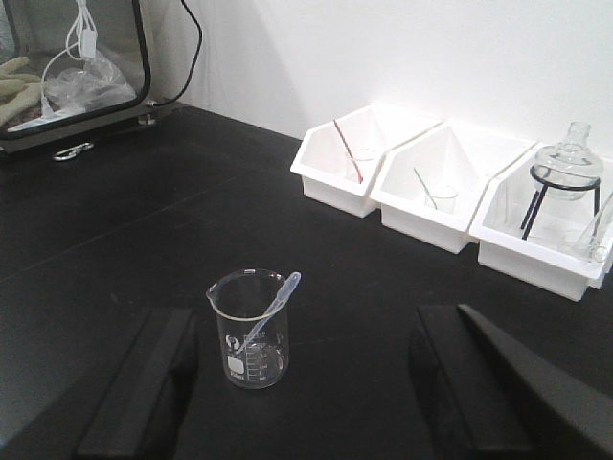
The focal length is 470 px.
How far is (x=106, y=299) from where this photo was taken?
0.599 m

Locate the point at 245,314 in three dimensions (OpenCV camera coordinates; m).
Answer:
(-0.064, 0.104, 0.492)

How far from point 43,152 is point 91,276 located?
1.651 ft

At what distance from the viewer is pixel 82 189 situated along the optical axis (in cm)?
86.9

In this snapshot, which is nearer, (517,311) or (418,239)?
(517,311)

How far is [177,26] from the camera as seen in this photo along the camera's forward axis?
1.199m

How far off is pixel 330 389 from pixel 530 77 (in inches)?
21.35

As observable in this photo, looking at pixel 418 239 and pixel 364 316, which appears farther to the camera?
pixel 418 239

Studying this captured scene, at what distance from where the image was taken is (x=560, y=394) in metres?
0.076

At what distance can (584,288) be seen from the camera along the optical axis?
1.866 feet

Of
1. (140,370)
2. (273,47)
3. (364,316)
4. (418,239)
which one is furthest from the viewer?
(273,47)

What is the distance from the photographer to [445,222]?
638 mm

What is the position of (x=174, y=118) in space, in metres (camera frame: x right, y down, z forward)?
(-0.339, -0.248, 1.215)

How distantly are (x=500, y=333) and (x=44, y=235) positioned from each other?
0.776 meters

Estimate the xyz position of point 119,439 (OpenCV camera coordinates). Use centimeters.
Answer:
(-2.8, 3.4, 7.2)

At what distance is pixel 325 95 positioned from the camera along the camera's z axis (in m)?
0.980

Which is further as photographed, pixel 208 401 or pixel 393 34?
pixel 393 34

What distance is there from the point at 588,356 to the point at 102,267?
1.981 ft

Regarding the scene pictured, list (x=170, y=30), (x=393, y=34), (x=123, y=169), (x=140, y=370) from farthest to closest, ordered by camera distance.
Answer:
(x=170, y=30)
(x=123, y=169)
(x=393, y=34)
(x=140, y=370)

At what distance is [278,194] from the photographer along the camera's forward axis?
2.762 feet

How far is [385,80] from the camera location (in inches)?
34.38

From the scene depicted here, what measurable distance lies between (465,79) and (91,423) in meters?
0.799

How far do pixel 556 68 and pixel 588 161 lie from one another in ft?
0.599
